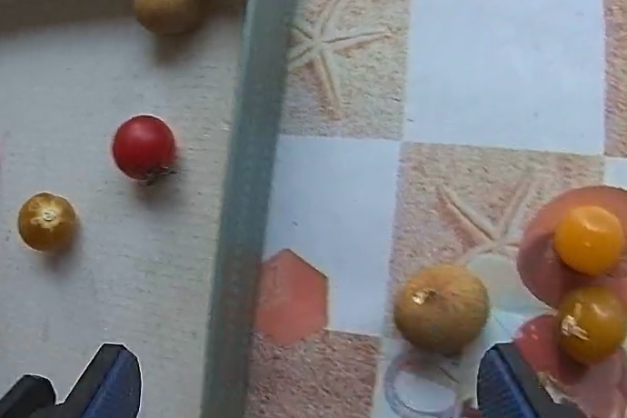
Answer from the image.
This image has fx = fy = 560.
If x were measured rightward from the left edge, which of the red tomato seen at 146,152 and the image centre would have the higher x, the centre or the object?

the centre

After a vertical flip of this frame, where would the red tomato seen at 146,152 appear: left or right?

left

